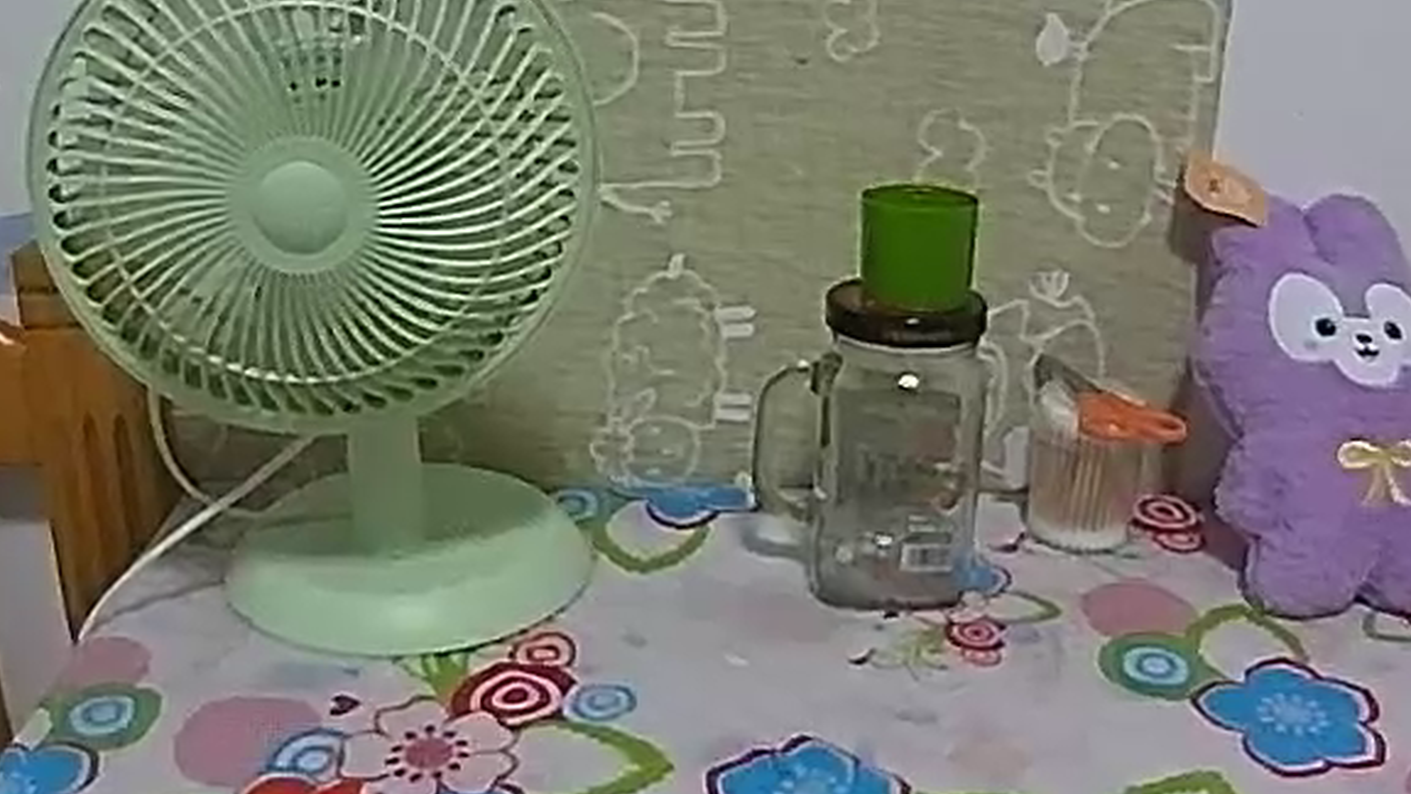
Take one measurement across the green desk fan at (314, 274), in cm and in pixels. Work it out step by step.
True size: about 20.3 cm
Edges: (52, 274), (562, 274)
Apparent size = 562 - 52 = 510 px
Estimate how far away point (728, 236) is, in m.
0.774
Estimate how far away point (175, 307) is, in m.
0.552
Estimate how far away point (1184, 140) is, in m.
0.748
